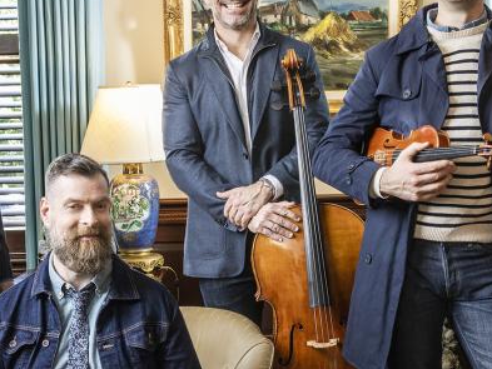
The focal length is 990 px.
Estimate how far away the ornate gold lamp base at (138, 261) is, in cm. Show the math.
Endpoints: (119, 251), (160, 273)
Actual size ≈ 17.7 cm
Size in the image = √((160 - 119)² + (273 - 251)²) = 47 px
Distance from the camera = focal length × actual size / size in the image = 990 × 17.7 / 47 = 372.8 cm
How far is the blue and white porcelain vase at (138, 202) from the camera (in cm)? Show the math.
Endpoints: (135, 164), (135, 250)
Actual size ≈ 33.0 cm
Size in the image = 250 - 164 = 86 px
Distance from the camera = focal length × actual size / size in the image = 990 × 33.0 / 86 = 379.9 cm
